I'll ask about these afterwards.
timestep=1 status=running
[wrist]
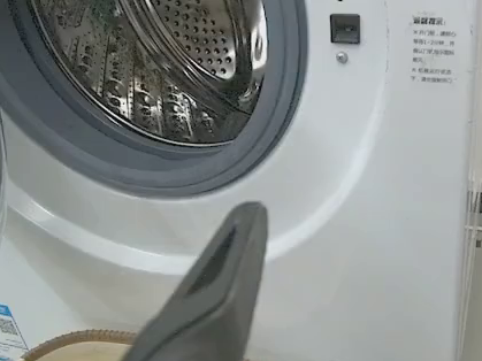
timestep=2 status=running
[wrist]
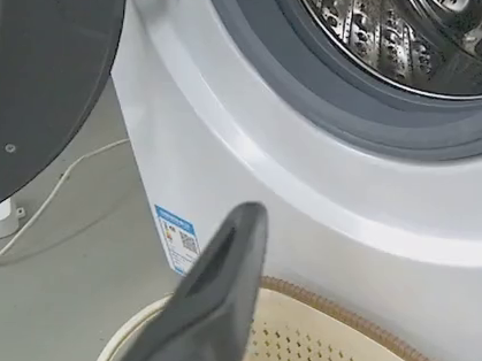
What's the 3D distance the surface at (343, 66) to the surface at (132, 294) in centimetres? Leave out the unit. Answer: 46.1
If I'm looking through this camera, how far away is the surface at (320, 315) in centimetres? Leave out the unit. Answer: 52.4
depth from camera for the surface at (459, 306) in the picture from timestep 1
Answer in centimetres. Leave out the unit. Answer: 46.3
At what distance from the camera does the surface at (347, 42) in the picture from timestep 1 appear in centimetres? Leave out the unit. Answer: 41.0
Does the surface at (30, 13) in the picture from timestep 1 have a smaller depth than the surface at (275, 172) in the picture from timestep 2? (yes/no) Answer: No
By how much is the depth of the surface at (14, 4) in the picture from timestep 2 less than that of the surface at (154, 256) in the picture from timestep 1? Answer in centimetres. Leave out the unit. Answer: 14.9
